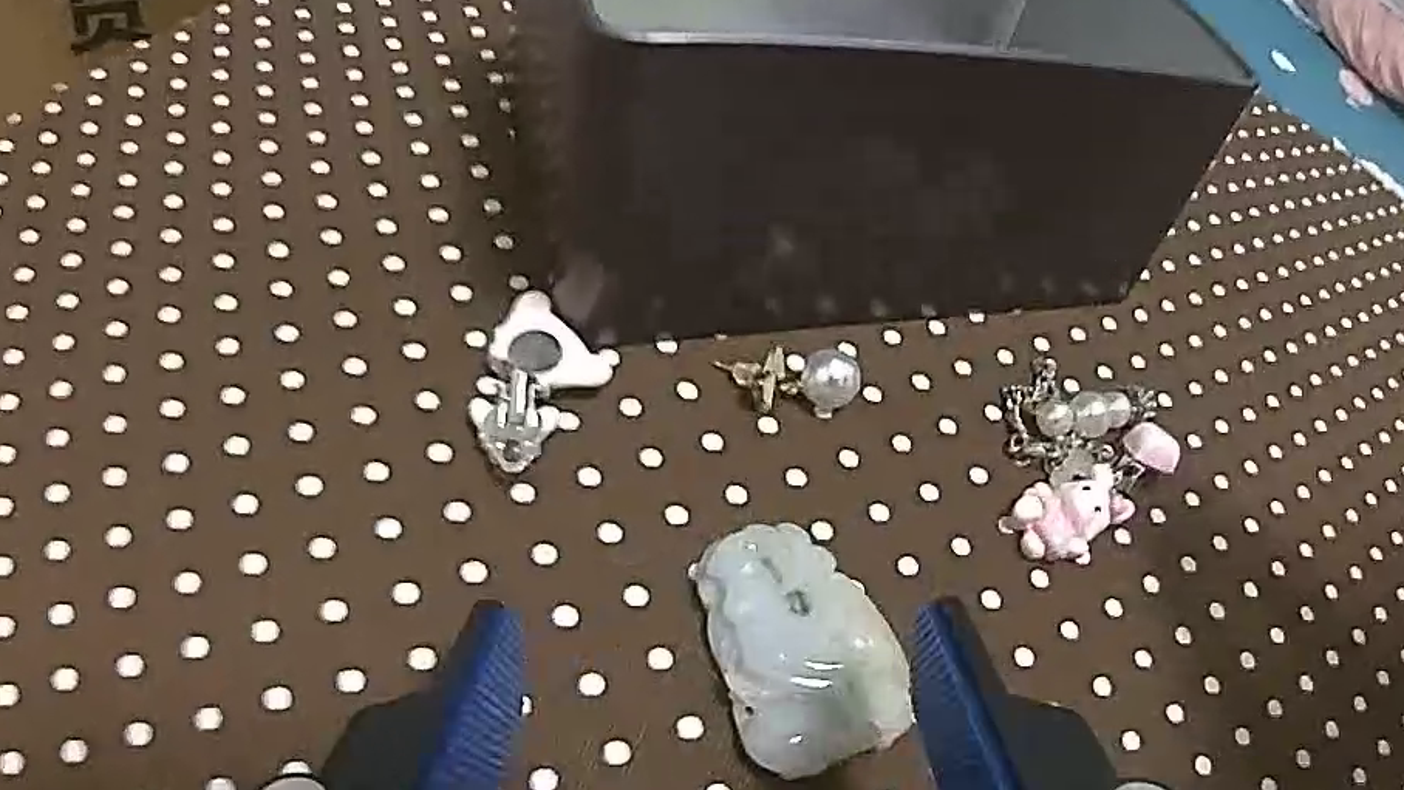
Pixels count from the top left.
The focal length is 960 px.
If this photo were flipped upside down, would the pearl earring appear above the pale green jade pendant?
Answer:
No
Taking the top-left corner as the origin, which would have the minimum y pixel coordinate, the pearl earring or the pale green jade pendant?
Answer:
The pearl earring
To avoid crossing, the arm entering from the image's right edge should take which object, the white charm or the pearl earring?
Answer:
The pearl earring
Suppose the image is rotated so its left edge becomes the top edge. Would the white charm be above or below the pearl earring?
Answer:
Above
